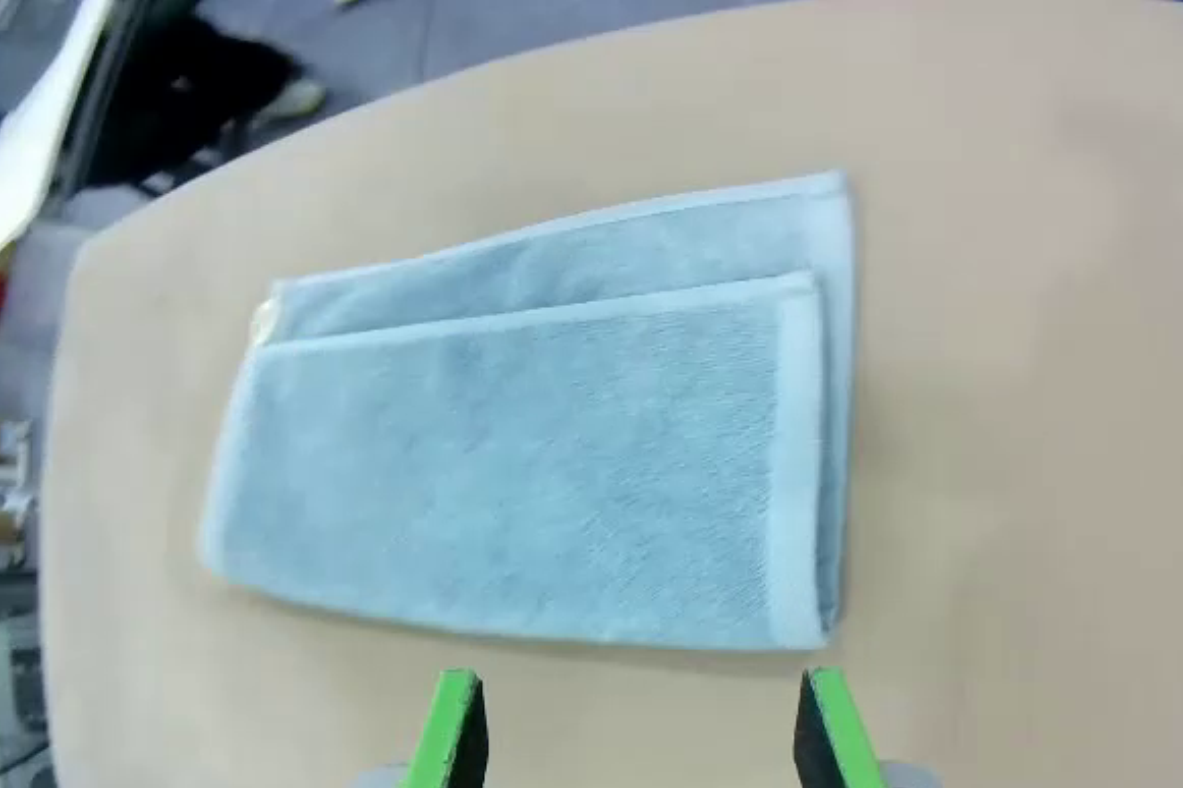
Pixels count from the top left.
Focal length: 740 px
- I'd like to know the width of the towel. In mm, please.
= 188
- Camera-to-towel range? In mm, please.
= 316
